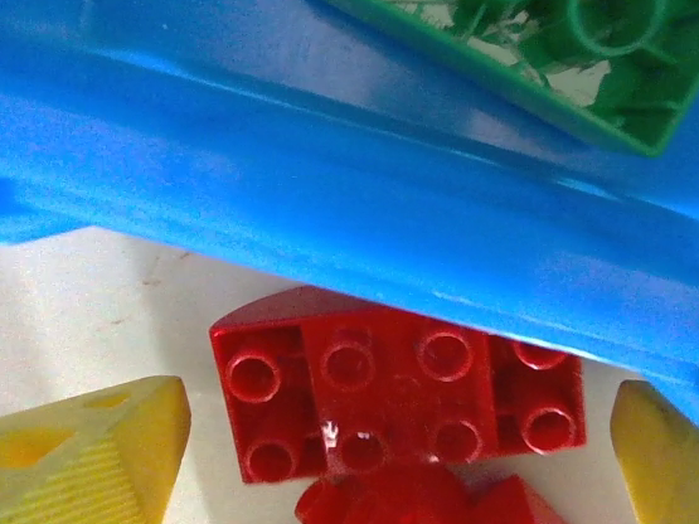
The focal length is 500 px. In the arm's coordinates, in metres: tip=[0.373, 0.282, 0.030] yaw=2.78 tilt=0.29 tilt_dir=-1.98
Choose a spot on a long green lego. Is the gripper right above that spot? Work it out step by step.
Long green lego: at (597, 24)
Where the gripper would land: (402, 402)
Error right in the image ≈ 0.031 m
Error up in the image ≈ 0.068 m
Image right, in the arm's axes = (cos(yaw), sin(yaw)) = (cos(2.78), sin(2.78)) = (-0.935, 0.354)
Image up, in the arm's axes = (-sin(yaw), cos(yaw)) = (-0.354, -0.935)
Move = error right × image right + error up × image up = 0.031 × (-0.935, 0.354) + 0.068 × (-0.354, -0.935) = (-0.053, -0.053) m
Target = tip + move = (0.373, 0.282) + (-0.053, -0.053) = (0.320, 0.229) m
Length of the move = √((-0.053)² + (-0.053)²) = 0.075 m
Lined up (within 0.02 m)? 0.075 ≥ 0.02, so no
